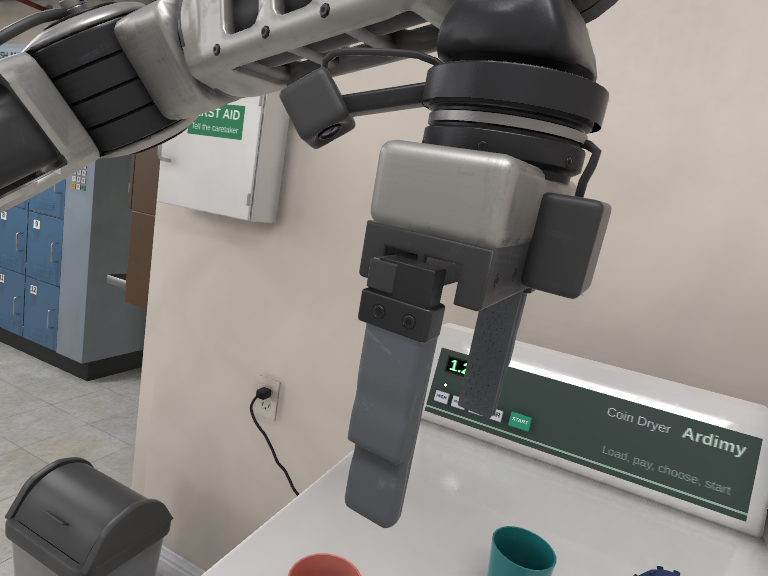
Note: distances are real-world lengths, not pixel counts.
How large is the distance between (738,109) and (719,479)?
2.043 feet

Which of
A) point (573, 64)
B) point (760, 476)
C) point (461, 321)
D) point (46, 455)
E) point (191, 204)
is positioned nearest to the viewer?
point (573, 64)

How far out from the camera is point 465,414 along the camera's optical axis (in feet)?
2.71

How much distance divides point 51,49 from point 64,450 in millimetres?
2367

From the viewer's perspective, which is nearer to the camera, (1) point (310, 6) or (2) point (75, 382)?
(1) point (310, 6)

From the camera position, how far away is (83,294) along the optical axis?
105.47 inches

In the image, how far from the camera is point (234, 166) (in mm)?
1164

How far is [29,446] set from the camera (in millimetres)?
2093

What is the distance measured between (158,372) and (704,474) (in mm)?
1427

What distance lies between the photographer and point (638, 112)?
892mm

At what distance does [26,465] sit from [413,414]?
96.34 inches

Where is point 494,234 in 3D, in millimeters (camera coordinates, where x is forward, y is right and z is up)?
(141, 33, 16)

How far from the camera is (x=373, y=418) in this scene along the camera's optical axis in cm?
15.9

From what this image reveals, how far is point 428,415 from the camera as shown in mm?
849

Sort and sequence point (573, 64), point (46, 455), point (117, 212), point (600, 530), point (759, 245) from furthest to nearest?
point (117, 212) → point (46, 455) → point (759, 245) → point (600, 530) → point (573, 64)

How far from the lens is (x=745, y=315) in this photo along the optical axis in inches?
33.42

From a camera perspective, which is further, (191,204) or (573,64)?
(191,204)

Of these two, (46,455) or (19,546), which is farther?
(46,455)

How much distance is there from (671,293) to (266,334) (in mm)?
966

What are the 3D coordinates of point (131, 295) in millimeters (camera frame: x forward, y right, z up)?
(1620, -865, -26)

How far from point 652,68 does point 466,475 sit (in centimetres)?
80.1

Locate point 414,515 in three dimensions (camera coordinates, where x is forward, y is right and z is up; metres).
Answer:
(0.581, 0.037, -0.280)

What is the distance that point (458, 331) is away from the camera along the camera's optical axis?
869mm
